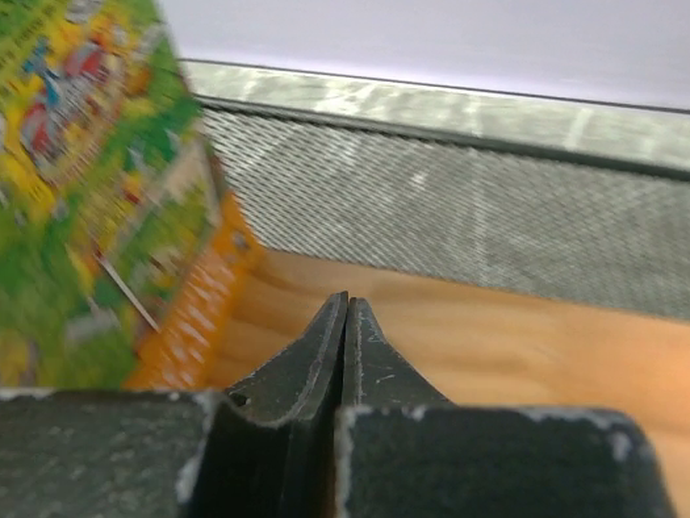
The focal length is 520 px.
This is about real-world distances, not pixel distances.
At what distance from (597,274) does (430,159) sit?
15.0cm

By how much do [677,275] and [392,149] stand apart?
0.227 metres

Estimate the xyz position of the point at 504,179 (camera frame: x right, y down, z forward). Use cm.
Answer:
(12.2, -6.1, 38.8)

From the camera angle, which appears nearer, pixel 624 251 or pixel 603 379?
pixel 603 379

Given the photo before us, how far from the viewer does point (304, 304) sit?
191mm

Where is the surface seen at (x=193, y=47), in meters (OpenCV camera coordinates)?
(-0.138, -0.193, 0.471)

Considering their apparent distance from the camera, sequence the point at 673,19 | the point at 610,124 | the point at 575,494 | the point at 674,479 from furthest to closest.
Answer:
the point at 610,124 > the point at 673,19 > the point at 674,479 > the point at 575,494

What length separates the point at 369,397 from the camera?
7.9 centimetres

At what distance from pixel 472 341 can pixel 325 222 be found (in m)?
0.227

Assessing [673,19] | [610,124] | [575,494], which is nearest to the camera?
[575,494]

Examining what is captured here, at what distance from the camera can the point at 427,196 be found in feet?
1.279

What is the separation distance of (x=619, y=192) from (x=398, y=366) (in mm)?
349

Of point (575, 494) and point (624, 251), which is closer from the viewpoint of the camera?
point (575, 494)

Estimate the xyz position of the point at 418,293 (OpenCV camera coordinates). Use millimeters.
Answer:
(27, 13, 188)

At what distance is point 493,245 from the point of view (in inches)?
14.53

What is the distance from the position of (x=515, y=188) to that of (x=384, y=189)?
100 mm

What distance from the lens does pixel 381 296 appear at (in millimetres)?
189

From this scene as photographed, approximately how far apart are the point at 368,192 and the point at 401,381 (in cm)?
31.9

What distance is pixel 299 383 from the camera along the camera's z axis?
0.281 ft

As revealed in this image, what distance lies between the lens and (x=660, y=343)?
0.172 metres

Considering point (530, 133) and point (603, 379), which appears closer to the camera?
point (603, 379)

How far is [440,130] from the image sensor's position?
411mm

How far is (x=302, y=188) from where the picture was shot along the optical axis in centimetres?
40.4
